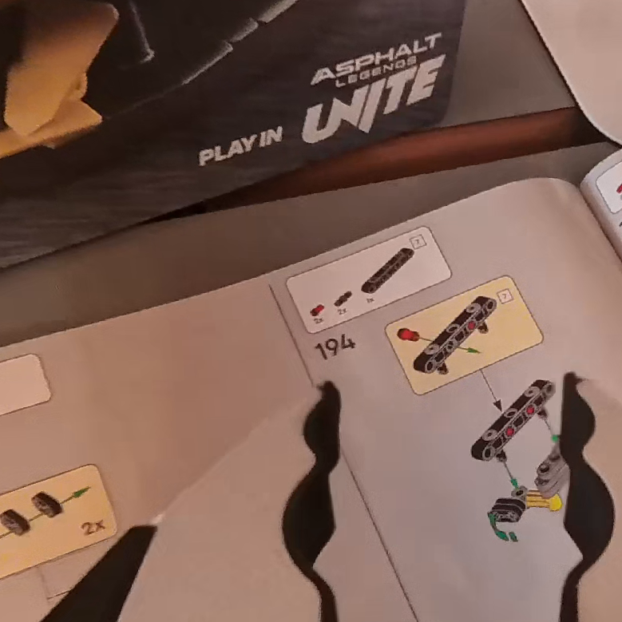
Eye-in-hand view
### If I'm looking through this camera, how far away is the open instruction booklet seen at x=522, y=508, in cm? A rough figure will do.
Approximately 19 centimeters

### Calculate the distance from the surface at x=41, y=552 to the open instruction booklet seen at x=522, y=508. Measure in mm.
Approximately 140 millimeters

